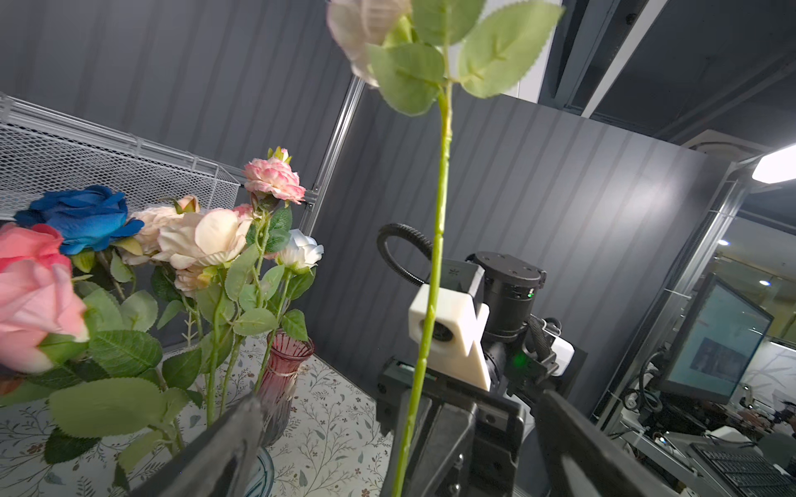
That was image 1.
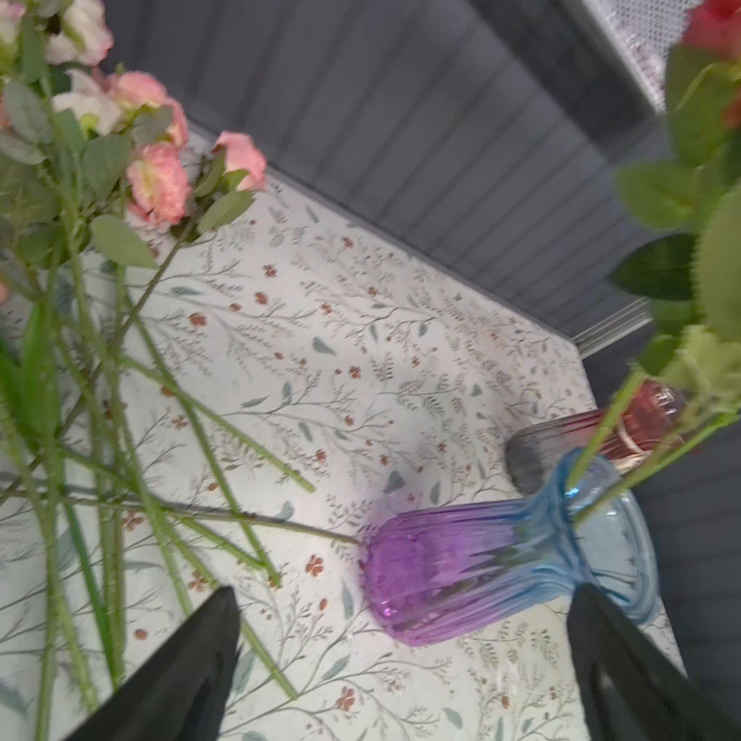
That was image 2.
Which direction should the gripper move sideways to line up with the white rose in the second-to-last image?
left
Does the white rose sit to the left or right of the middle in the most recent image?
left
